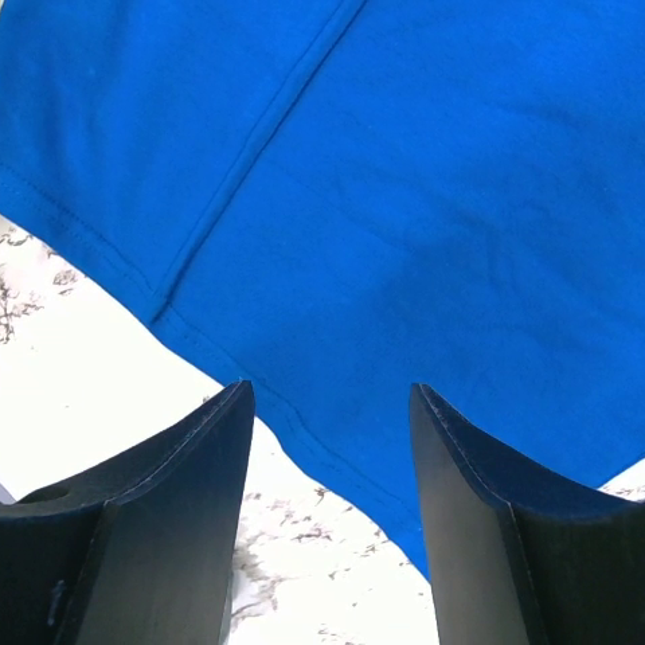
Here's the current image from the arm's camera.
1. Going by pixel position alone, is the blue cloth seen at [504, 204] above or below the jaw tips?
above
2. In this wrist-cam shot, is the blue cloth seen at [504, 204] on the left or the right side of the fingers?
right
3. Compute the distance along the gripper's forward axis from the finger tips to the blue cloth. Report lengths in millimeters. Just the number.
91
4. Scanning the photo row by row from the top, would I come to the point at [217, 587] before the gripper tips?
no
